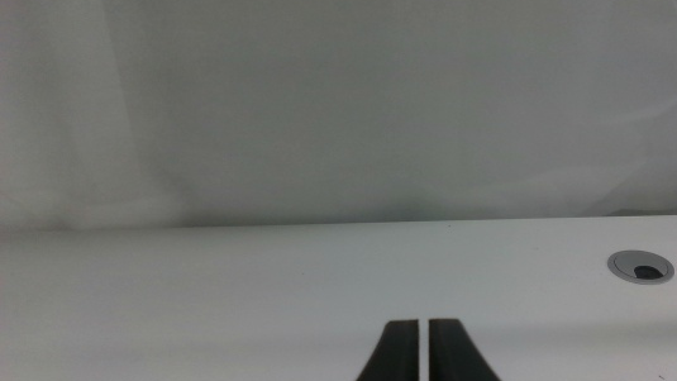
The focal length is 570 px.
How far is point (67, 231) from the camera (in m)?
0.62
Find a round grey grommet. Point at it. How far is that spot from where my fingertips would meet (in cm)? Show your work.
Where the fingertips would meet: pixel (432, 366), depth ≈ 11.9 cm
Round grey grommet: pixel (637, 266), depth ≈ 51.0 cm
Forward = object depth − fingertip depth = 51.0 − 11.9 = 39.1 cm
Right of the fingertips ≈ 20.6 cm
Down from the fingertips ≈ 1.6 cm
Total distance = √(forward² + right² + down²) = √(39.1² + 20.6² + 1.6²) = 44.2 cm
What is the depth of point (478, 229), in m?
0.58
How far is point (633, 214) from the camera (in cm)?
63.9
